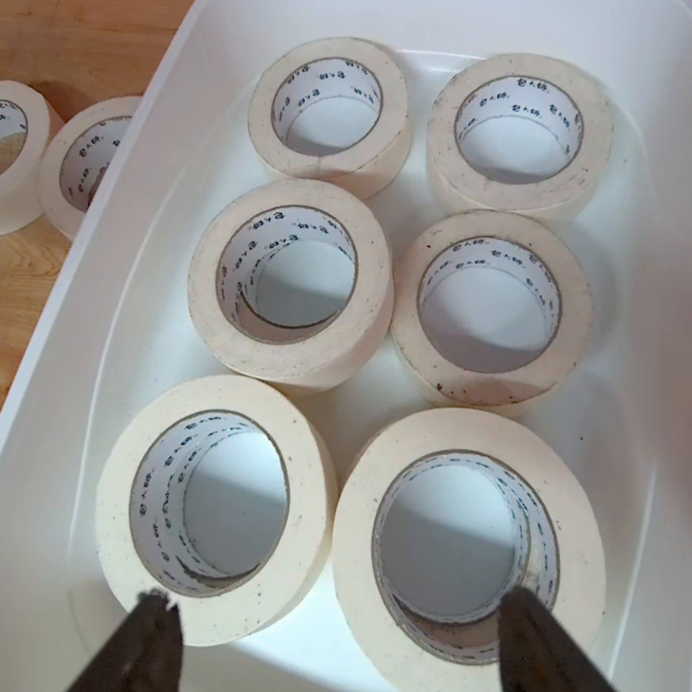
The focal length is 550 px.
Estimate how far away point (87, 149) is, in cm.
44.9
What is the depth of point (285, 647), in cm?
30.5
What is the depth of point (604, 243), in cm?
36.4
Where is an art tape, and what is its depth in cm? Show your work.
Position in the image: (150, 555)
Endpoints: (113, 447), (321, 569)
Apparent size = sqrt((321 - 113)^2 + (569 - 447)^2) = 241 px
Real size ≈ 12.2 cm
Distance from the camera = focal length * real size / apparent size = 550 * 12.2 / 241 = 27.8 cm
